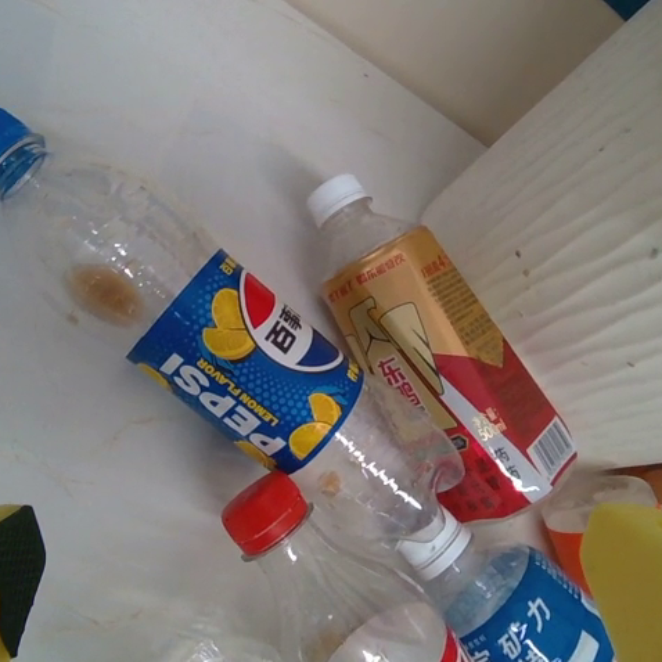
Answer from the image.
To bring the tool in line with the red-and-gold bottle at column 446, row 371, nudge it right.
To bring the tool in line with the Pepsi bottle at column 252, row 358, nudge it left.
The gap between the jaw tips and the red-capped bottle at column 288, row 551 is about 11 cm.
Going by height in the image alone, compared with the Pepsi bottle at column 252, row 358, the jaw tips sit lower.
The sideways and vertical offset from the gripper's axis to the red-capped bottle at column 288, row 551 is 1 cm to the left and 8 cm down.
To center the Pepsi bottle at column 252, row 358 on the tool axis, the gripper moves 2 cm to the left and 2 cm down.
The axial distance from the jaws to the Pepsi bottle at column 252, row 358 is 10 cm.
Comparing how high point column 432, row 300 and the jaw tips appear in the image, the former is higher.
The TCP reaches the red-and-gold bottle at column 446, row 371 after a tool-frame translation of 6 cm to the right, 5 cm down and 14 cm forward.
